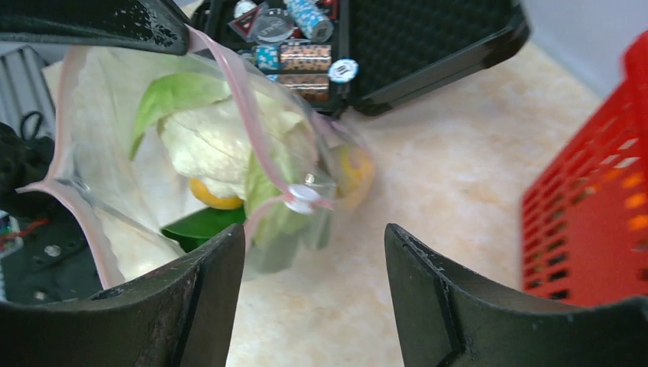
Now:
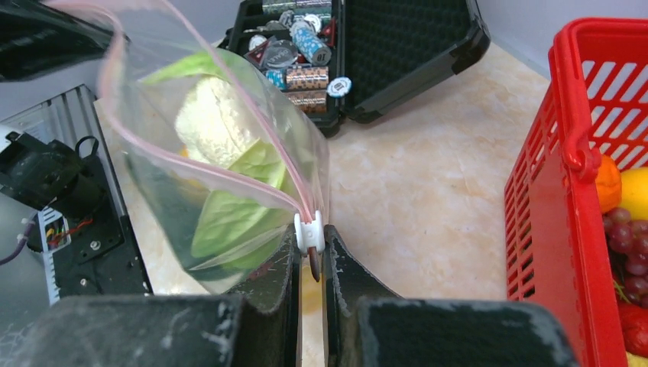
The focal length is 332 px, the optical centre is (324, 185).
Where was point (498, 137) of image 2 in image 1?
[514, 136]
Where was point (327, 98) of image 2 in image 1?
[329, 84]
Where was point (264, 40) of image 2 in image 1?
[252, 6]
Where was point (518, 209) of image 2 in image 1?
[547, 228]
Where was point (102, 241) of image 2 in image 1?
[60, 245]
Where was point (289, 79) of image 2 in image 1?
[285, 58]
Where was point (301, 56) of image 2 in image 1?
[297, 29]
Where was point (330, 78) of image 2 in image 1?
[333, 59]
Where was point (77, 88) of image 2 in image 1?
[21, 50]
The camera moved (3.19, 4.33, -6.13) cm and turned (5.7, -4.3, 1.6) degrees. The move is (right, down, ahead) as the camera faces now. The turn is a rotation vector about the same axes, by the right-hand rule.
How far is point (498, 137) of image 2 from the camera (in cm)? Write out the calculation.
Same point in image 1: (514, 136)
Lens distortion: small
Corrected for the turn = (514, 136) rotated by (-5.7, 4.3, -1.6) degrees = (545, 162)
Parallax in x = 545 − 498 = 47 px
Pixels from centre = 545 − 324 = 221 px
Depth = (focal length × move right − pixels from centre × move ahead) / parallax = (332 × 3.19 − 221 × (-6.13)) / 47 = (1059.08 − (-1354.73)) / 47 = 2413.81 / 47 = 51.4 cm
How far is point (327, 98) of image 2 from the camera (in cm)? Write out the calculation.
Same point in image 1: (329, 84)
Lens distortion: small
Corrected for the turn = (329, 84) rotated by (-5.7, 4.3, -1.6) degrees = (351, 118)
Parallax in x = 351 − 327 = 24 px
Pixels from centre = 351 − 324 = 27 px
Depth = (focal length × move right − pixels from centre × move ahead) / parallax = (332 × 3.19 − 27 × (-6.13)) / 24 = (1059.08 − (-165.51)) / 24 = 1224.59 / 24 = 51.0 cm
